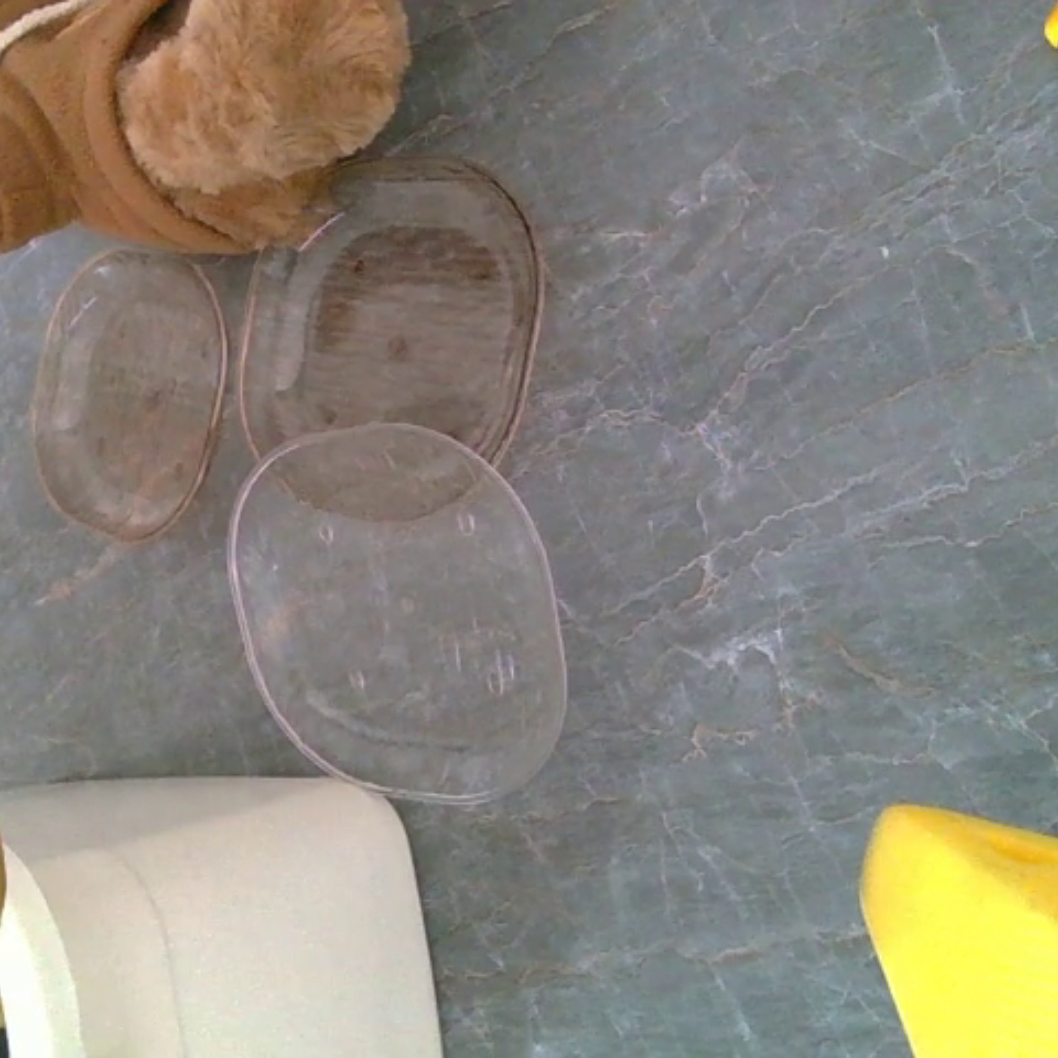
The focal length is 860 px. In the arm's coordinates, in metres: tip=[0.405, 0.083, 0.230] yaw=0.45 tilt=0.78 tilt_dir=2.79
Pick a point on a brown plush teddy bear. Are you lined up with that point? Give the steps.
Brown plush teddy bear: pixel (186, 126)
Where the gripper would land if lowered straight down: (818, 675)
Gap right in the image ≈ -0.172 m
Gap up in the image ≈ 0.183 m
Image right, in the arm's axes = (cos(yaw), sin(yaw)) = (cos(0.45), sin(0.45)) = (0.900, 0.435)
Image up, in the arm's axes = (-sin(yaw), cos(yaw)) = (-0.435, 0.900)
Move = gap right · image right + gap up · image up = -0.172 · (0.900, 0.435) + 0.183 · (-0.435, 0.900) = (-0.234, 0.090) m
Goal = tip + move = (0.405, 0.083) + (-0.234, 0.090) = (0.171, 0.173) m
Length of the move = √((-0.234)² + 0.090²) = 0.251 m
Lined up (within 0.02 m)? 0.251 ≥ 0.02, so no
